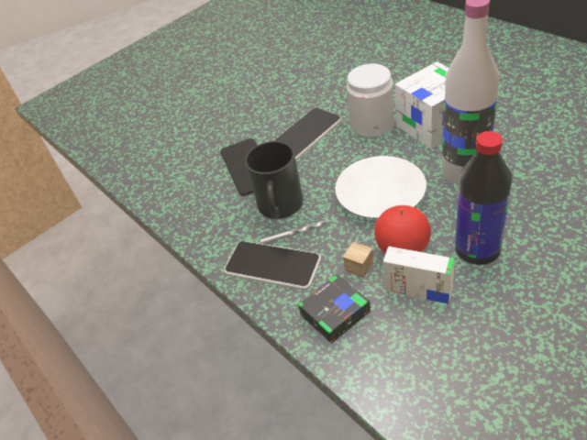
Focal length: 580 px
**I'd like to know which is nearer the camera: the phone at column 309, row 130 or the bottle at column 482, row 202.
[A] the bottle
[B] the phone**
A

**Which of the two, the spot at column 419, row 232 or the jar at column 371, row 100, is further from the camera?
[A] the jar at column 371, row 100
[B] the spot at column 419, row 232**
A

**In three-dimensional space, how far apart are the phone at column 309, row 130 and the box at column 422, row 104?
[A] 42.7 centimetres
[B] 79.6 centimetres
[C] 22.9 centimetres
[D] 148.4 centimetres**
C

**Check: the box at column 422, row 104 nearer than 50 centimetres to camera?
[A] Yes
[B] No**
B

**Please determine how far apart the bottle at column 482, row 202 and the jar at column 371, row 100 are.
[A] 34.2 centimetres
[B] 48.0 centimetres**
A

**Is the spot at column 400, row 395 out past 41 centimetres from the camera?
[A] Yes
[B] No**
A

